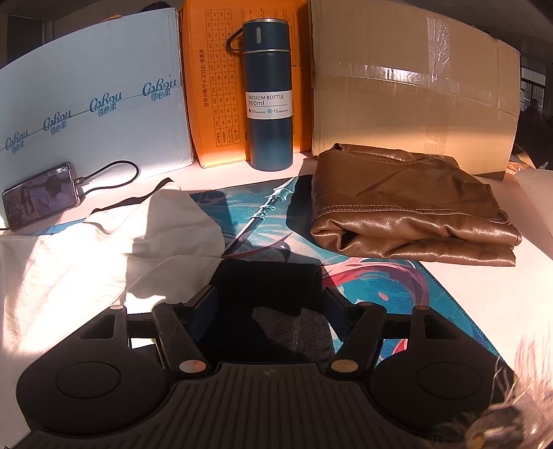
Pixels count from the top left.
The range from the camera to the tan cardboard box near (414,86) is 12 in.
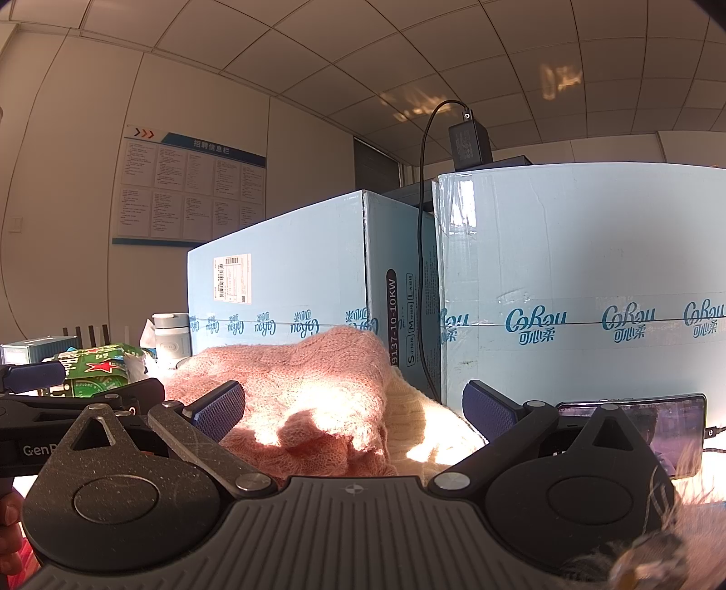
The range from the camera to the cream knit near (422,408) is 11 in.
